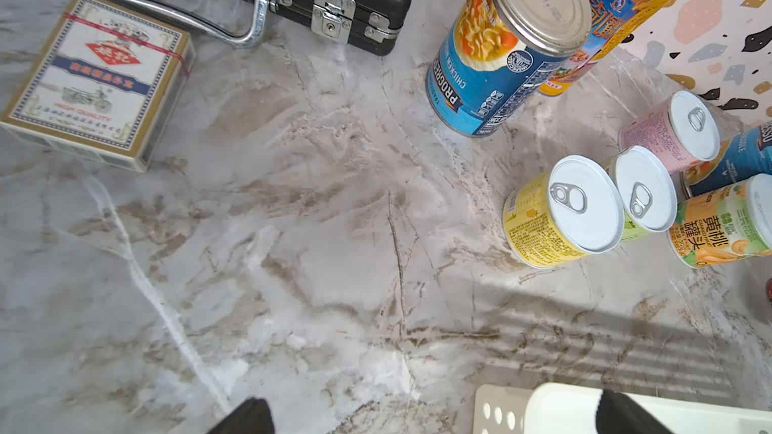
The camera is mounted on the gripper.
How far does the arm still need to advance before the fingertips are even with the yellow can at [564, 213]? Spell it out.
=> Six inches
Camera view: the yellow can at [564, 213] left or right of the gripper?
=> Right
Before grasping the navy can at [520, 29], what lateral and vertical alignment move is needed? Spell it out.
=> Right: two inches, up: four inches
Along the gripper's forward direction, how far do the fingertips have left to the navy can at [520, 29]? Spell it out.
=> Seven inches
